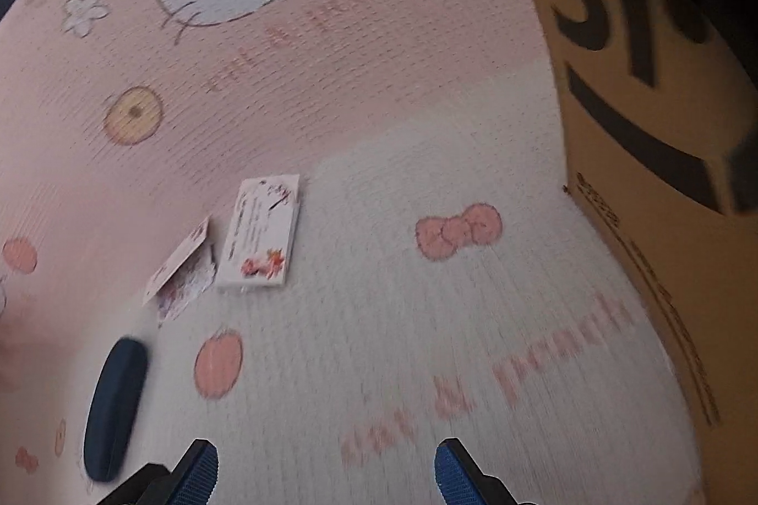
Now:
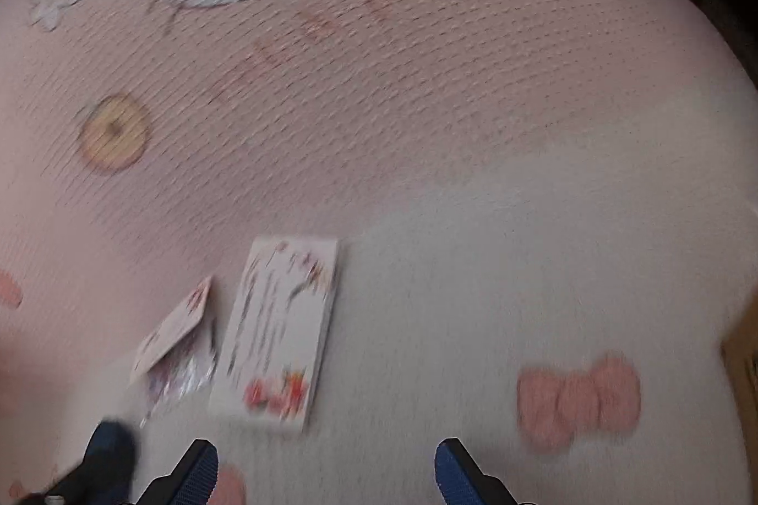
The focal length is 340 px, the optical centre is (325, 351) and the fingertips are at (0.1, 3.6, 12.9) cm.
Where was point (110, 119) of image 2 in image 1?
[132, 104]
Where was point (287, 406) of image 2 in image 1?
[271, 271]
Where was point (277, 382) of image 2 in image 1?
[263, 258]
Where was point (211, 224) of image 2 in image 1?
[208, 178]
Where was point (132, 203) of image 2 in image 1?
[146, 167]
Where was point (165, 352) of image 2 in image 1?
[173, 273]
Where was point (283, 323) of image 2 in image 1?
[266, 224]
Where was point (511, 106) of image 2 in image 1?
[414, 78]
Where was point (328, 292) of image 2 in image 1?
[295, 204]
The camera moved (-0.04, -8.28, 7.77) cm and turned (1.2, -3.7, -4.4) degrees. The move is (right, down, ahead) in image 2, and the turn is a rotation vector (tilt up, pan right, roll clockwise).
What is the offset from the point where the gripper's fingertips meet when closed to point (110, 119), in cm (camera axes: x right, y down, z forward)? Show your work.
In image 1: (132, 104)
Lens distortion: large, but it has little effect on this depth
Without the rotation = (132, 104) rotated by (-1.2, 3.7, 4.4) degrees = (181, 110)
Disparity in x = 181 − 110 = 71 px
Pixels from centre = 181 − 325 = -144 px
Depth = (focal length × move right − pixels from centre × move ahead) / disparity = (340 × (-0.04) − (-144) × 7.77) / 71 = (-13.6 − (-1118.88)) / 71 = 1105.28 / 71 = 15.6 cm
Right of the camera ≈ -14.8 cm
Down from the camera ≈ -16.0 cm
Offset = (right, down, depth) − fingertips = (-14.8, -16.0, 15.6) − (0.1, 3.6, 12.9) = (-14.9, -19.6, 2.7) cm
If I closed now, would that point be between the fingertips? no
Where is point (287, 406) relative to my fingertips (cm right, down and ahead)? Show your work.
In image 1: (271, 271)
Lens distortion: small
Without the rotation = (271, 271) rotated by (-1.2, 3.7, 4.4) degrees = (299, 276)
Disparity in y = 276 − 406 = -130 px
Pixels from centre = 276 − 351 = -75 px
Depth = (focal length × move down − pixels from centre × move ahead) / disparity = (340 × (-8.28) − (-75) × 7.77) / (-130) = (-2815.2 − (-582.75)) / (-130) = -2232.45 / (-130) = 17.2 cm
Right of the camera = (x − centre x) × depth / focal length = (287 − 325) × 17.2 / 340 = -1.9 cm
Down from the camera = (y − centre y) × depth / focal length = (406 − 351) × 17.2 / 340 = 2.8 cm
Offset = (right, down, depth) − fingertips = (-1.9, 2.8, 17.2) − (0.1, 3.6, 12.9) = (-2.0, -0.8, 4.3) cm
If I closed now, would that point be between the fingertips? no
